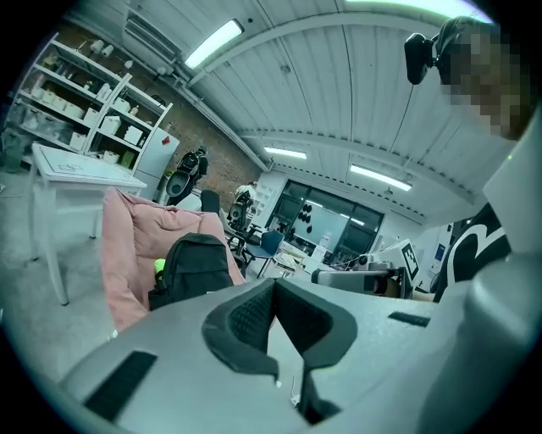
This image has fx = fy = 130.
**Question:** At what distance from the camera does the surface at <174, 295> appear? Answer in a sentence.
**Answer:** The z-distance from the camera to the surface at <174, 295> is 12.7 inches.

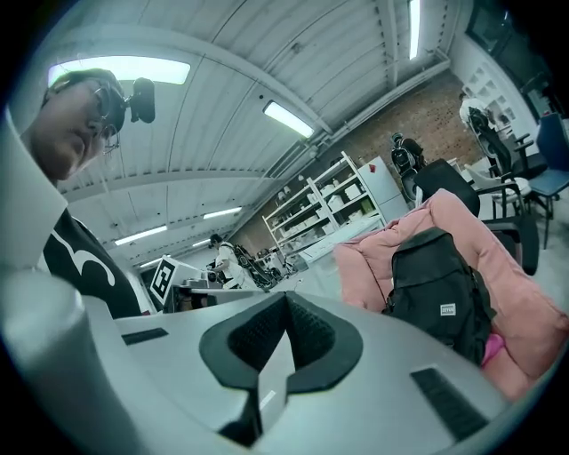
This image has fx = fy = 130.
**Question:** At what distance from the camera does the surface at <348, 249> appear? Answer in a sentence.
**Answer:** The z-distance from the camera to the surface at <348, 249> is 24.7 inches.

